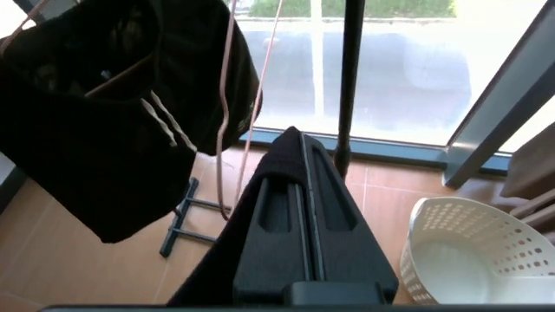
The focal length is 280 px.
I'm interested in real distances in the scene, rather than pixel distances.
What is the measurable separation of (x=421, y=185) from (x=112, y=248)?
1.52 metres

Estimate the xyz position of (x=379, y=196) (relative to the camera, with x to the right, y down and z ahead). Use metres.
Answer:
(0.475, 0.178, 1.303)

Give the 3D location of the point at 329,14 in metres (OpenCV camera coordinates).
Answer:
(0.167, -0.454, 0.882)

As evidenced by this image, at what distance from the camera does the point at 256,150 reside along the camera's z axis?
1.49 meters

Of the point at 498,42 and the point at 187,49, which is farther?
the point at 498,42

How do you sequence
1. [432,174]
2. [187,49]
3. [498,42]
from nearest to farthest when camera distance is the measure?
[187,49] → [498,42] → [432,174]

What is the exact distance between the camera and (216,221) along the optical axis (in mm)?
1341

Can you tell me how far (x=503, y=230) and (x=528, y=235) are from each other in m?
0.07

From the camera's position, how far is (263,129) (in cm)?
151.0

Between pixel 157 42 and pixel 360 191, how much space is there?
3.486 feet

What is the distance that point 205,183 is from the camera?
4.706 feet

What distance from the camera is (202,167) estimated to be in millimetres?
1478

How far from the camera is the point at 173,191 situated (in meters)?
0.72

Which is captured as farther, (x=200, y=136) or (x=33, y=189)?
(x=33, y=189)

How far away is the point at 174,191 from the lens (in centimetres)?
72.2

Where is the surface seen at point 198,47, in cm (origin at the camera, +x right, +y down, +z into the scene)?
(-17.1, -24.0, 60.7)

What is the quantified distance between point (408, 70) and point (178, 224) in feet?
3.96

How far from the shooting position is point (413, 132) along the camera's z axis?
133.8cm

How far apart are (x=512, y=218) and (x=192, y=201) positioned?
1283mm

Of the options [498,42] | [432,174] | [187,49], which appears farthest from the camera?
[432,174]

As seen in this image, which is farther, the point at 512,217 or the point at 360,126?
the point at 360,126

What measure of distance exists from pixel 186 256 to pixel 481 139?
130.8 centimetres

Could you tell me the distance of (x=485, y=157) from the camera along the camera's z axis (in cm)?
107.0
